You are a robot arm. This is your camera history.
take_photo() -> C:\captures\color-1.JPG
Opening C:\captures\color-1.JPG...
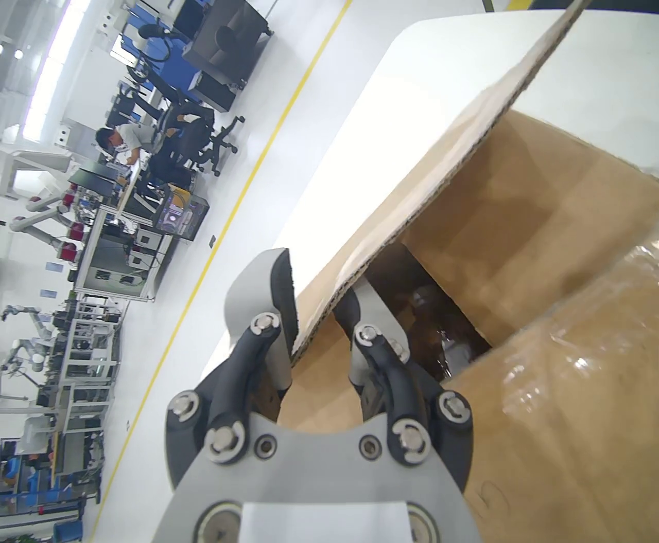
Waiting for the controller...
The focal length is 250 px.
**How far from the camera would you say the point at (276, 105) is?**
2.17 m

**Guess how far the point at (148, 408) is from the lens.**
2.55 m

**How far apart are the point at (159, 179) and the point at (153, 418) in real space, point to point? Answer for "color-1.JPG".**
2.72 m

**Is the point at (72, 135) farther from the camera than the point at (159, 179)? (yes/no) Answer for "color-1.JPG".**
yes

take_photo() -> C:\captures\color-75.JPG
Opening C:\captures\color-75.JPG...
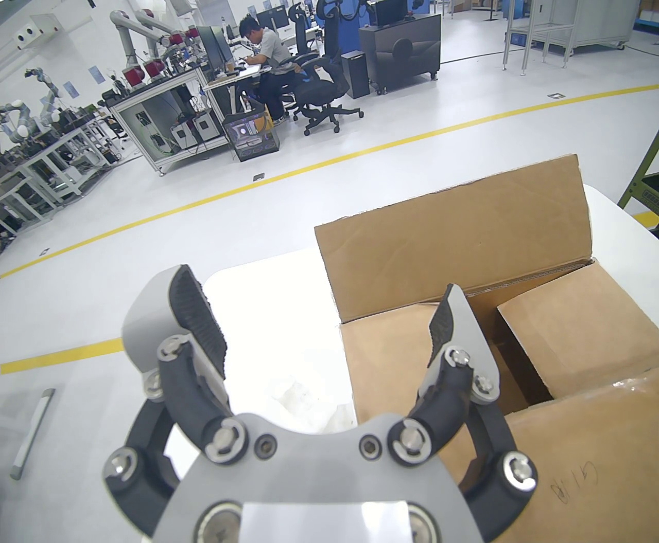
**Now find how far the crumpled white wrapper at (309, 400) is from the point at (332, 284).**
0.23 m

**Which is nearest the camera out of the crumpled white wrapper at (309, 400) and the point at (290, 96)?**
the crumpled white wrapper at (309, 400)

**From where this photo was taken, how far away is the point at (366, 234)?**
0.29 m

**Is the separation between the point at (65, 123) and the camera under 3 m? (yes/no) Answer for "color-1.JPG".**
no

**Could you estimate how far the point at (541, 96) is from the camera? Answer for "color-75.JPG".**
2.14 m

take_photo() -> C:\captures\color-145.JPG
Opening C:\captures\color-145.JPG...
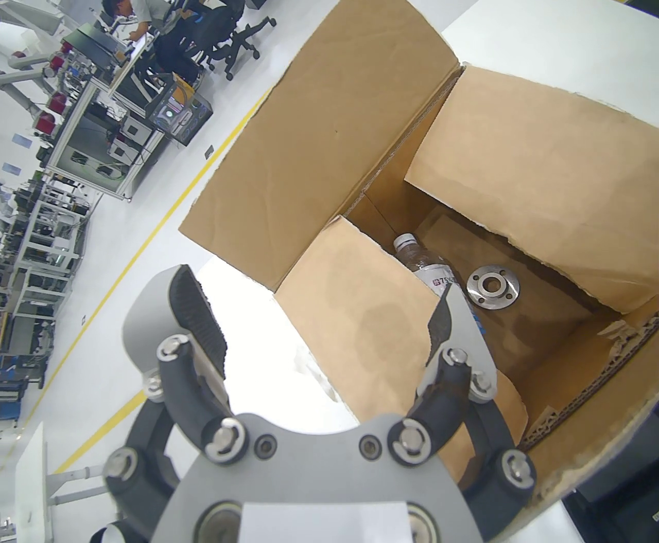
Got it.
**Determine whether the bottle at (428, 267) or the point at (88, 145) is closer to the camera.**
the bottle at (428, 267)

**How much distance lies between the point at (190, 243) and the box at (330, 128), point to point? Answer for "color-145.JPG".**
1.98 m

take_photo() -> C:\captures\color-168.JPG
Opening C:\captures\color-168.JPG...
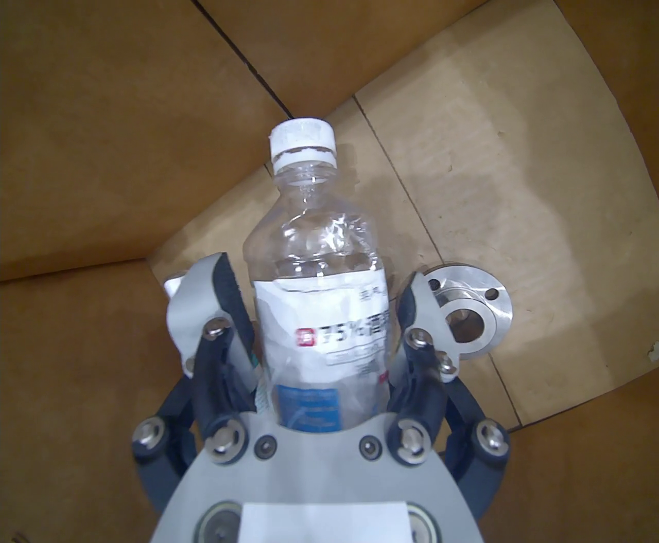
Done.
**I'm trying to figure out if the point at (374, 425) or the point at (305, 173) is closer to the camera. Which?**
the point at (374, 425)

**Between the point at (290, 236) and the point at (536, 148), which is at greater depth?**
the point at (536, 148)

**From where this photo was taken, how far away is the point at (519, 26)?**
0.13 m

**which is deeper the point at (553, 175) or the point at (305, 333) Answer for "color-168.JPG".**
the point at (553, 175)

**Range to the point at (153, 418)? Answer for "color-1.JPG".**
2.39 m

